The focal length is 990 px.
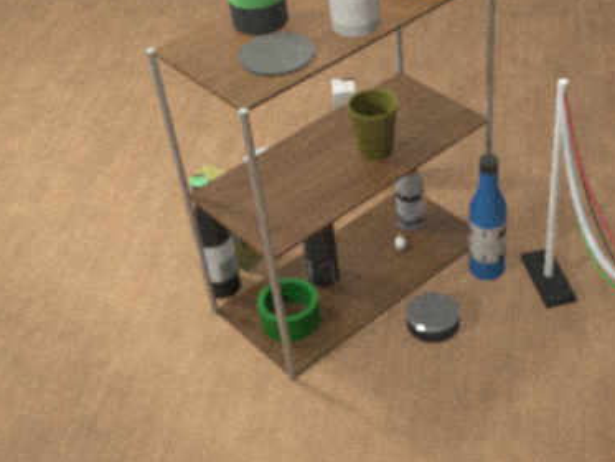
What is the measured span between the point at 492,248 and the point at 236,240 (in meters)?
0.422

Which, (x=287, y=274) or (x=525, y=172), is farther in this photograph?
(x=525, y=172)

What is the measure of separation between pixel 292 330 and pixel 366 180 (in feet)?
0.892

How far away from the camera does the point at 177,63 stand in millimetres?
1280

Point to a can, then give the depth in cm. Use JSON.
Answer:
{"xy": [322, 258], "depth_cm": 159.9}

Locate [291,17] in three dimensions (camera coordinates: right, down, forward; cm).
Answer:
(-2.2, -28.8, 133.9)

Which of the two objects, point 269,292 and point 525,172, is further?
point 525,172

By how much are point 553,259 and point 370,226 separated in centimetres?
33.8

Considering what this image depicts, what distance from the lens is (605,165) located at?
1.811 meters

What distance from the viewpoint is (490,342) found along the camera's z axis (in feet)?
5.012

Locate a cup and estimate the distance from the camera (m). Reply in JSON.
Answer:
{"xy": [373, 131], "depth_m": 1.440}

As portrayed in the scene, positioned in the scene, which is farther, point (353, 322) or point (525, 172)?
point (525, 172)

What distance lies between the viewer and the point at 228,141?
199.1 centimetres

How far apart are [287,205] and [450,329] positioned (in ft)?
1.070

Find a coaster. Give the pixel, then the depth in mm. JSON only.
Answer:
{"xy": [276, 53], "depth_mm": 1267}

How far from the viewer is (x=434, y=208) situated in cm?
176.6

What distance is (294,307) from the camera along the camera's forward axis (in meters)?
1.623

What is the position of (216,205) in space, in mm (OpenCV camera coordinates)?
(-131, -37, 1450)

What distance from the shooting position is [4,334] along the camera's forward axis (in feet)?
5.445

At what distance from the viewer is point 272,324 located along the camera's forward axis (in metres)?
1.549
